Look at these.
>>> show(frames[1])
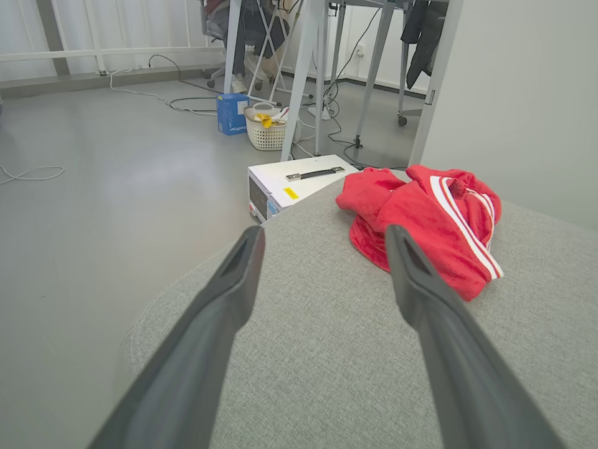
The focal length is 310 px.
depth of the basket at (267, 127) 4.1 feet
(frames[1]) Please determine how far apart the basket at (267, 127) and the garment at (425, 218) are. 3.6 feet
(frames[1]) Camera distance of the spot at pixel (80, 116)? 5.4 feet
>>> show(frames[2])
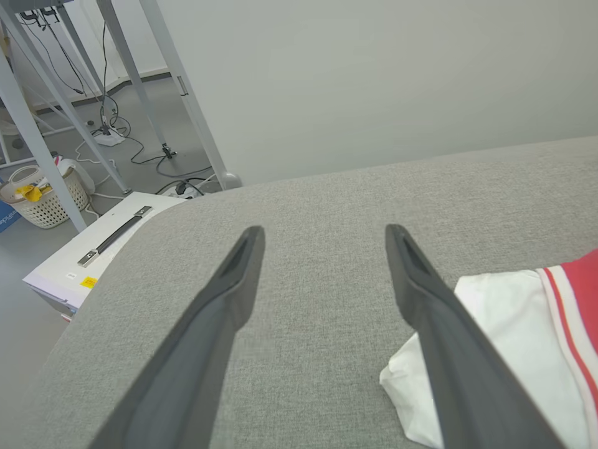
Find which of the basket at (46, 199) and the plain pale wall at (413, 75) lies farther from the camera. The basket
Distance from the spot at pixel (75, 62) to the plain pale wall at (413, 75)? 7.3 feet
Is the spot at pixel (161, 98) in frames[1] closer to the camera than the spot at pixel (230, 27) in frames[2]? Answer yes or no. No
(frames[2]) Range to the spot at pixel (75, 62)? 6.1 feet
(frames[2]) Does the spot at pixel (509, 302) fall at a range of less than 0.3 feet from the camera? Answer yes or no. No
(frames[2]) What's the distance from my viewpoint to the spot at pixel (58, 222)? 3.4 feet
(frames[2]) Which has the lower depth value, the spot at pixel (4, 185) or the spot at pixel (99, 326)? The spot at pixel (99, 326)
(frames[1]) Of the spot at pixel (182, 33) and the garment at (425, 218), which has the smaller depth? The garment at (425, 218)
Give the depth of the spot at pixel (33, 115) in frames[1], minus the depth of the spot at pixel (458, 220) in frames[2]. 4.5 feet
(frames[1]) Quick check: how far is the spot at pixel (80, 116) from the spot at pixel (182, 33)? 3.9 feet
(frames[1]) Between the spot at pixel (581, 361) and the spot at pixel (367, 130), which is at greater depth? The spot at pixel (367, 130)
